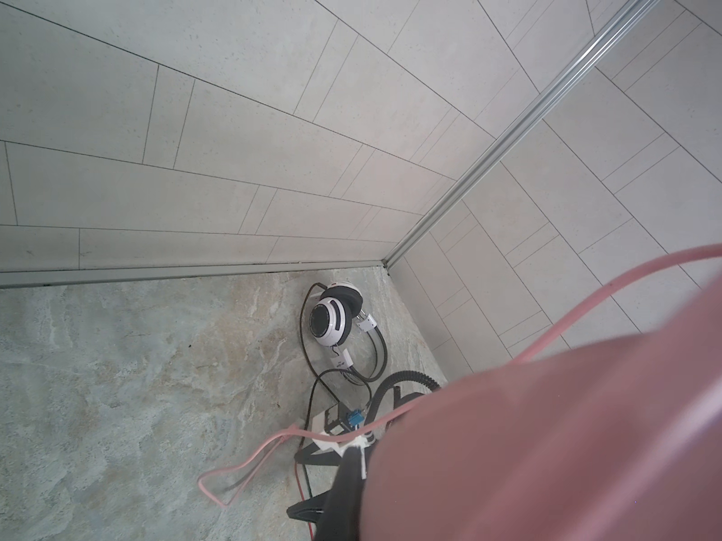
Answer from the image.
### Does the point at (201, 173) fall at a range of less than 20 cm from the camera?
No

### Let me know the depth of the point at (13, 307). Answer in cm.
40.1 cm from the camera.

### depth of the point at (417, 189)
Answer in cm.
It's about 80.2 cm away.

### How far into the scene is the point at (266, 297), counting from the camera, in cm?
Approximately 65.4 cm.

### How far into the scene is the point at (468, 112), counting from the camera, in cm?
Around 65.7 cm.

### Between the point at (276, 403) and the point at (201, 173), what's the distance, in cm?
That's roughly 37.9 cm.

